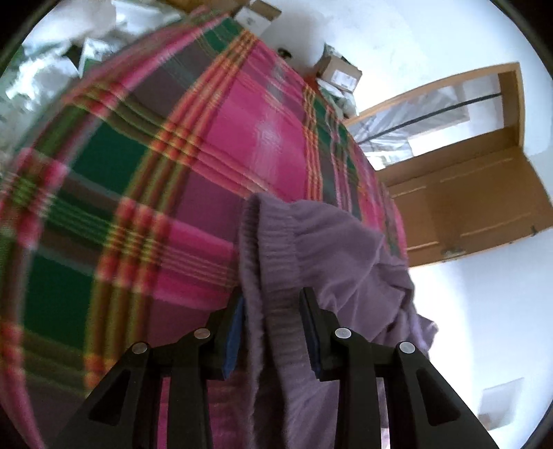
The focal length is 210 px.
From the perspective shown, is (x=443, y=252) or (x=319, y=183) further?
(x=443, y=252)

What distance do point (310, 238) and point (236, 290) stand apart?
0.071 m

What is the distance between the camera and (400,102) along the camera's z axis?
95.8 centimetres

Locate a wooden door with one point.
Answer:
(466,204)

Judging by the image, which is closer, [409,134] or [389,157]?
[409,134]

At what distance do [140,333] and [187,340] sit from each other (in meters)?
0.032

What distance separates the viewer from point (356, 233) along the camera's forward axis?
0.580 ft

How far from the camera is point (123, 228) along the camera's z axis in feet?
0.284

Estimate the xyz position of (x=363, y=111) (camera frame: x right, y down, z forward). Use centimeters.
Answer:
(56.5, -80.6, 110.4)

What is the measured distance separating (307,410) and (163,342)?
0.426ft

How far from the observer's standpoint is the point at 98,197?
0.078 meters

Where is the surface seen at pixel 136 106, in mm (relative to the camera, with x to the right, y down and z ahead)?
(-89, -84, 95)

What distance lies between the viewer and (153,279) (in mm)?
93

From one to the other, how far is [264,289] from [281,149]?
0.138 meters

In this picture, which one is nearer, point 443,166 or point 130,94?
point 130,94

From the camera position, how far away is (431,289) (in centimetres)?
129.3

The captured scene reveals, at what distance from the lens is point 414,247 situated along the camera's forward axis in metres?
1.322

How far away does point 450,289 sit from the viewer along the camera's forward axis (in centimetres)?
117.1
